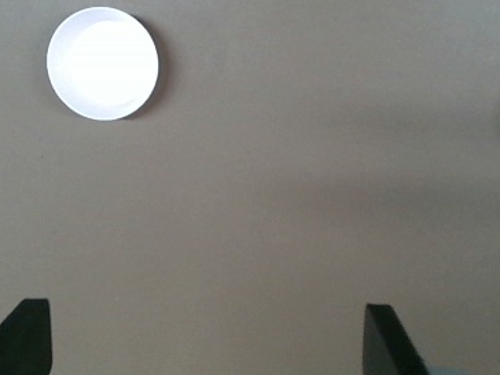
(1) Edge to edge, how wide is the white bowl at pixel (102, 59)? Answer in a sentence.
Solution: The white bowl at pixel (102, 59) is approximately 0.119 meters in width.
